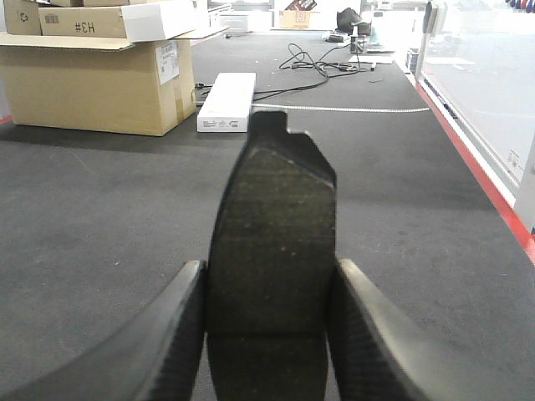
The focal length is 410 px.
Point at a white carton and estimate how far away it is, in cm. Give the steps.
Location: (227, 99)
Opposite edges: (204, 102), (252, 102)
Apparent size = 252 - 204 = 48 px
True size ≈ 14.3 cm
Depth = focal length * true size / apparent size = 410 * 14.3 / 48 = 122.1 cm
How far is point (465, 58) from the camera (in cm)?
117.4
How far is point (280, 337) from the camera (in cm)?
12.1
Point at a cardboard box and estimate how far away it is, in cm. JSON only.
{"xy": [91, 79], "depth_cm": 105.6}
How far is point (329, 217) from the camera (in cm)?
11.4
